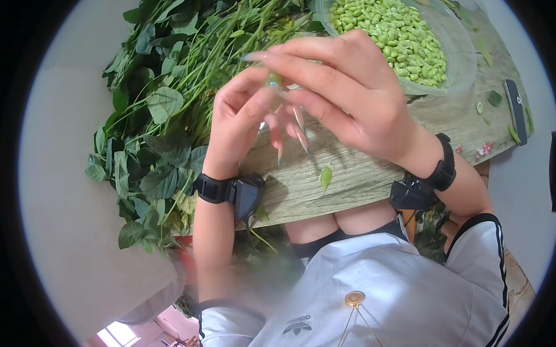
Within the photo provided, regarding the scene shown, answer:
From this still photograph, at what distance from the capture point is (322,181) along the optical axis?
240mm

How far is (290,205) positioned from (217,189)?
0.109m

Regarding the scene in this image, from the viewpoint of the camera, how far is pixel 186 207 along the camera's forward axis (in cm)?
30.4

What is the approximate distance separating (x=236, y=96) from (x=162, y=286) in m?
0.619

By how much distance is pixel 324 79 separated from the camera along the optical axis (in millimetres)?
89

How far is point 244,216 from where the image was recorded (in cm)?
25.0

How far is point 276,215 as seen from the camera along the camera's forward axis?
27.0 cm

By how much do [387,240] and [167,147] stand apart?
19.61 inches

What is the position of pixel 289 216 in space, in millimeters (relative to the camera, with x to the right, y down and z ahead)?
(17, 65, 265)

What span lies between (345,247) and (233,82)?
0.390 metres

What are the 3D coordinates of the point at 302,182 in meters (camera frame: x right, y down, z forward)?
(0.035, 0.013, 0.252)

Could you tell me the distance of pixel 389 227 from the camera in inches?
14.60

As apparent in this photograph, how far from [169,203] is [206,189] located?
16.8 cm

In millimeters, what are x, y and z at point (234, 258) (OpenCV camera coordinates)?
(-261, 496, 939)

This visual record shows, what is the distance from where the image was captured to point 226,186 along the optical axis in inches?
9.17

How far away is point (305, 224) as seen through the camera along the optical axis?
0.423 m

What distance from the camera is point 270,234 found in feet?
3.103
